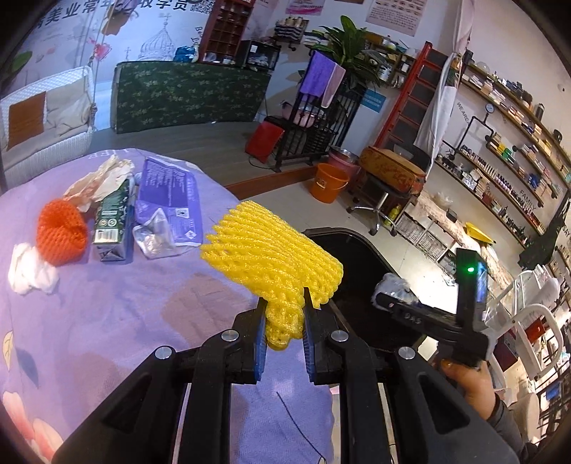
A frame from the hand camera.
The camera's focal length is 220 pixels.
Find the green carton and give the pixel.
x=112, y=221

black bin visible?
yes

How far is the orange bucket @ x=328, y=182 away from the surface at x=433, y=250?
approximately 1.17 metres

Work out how far the purple flowered tablecloth @ x=106, y=321 is from the camera's viewpoint.
approximately 0.15 metres

